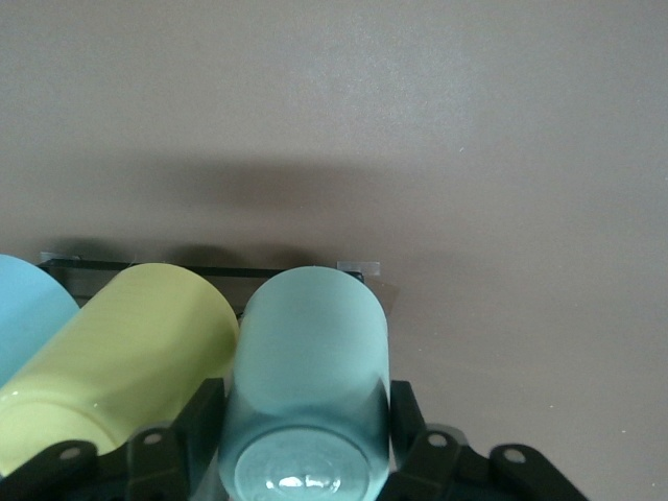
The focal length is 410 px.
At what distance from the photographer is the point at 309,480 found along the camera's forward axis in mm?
124

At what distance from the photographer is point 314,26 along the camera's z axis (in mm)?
242

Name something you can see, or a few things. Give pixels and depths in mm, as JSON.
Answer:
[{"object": "pale mint green cup", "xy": [309, 344], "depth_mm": 144}]

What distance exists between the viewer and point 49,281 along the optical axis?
0.632 ft

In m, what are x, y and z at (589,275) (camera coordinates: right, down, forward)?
(0.183, 0.017, 0.290)

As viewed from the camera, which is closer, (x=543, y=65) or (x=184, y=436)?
(x=184, y=436)

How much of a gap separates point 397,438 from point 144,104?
0.799 feet

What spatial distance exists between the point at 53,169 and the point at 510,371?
35.9 cm

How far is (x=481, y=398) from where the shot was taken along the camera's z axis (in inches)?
12.58

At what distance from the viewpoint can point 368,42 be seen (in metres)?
0.245

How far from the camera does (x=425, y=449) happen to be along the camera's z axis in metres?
0.108

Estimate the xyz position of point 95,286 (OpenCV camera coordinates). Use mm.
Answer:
(-170, 24, 282)

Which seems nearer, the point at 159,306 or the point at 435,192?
the point at 159,306

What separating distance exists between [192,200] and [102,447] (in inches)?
6.90

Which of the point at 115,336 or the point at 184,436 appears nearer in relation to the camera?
the point at 184,436

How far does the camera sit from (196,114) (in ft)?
0.842

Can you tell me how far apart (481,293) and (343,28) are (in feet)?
0.658

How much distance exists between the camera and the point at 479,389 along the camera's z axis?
1.041ft
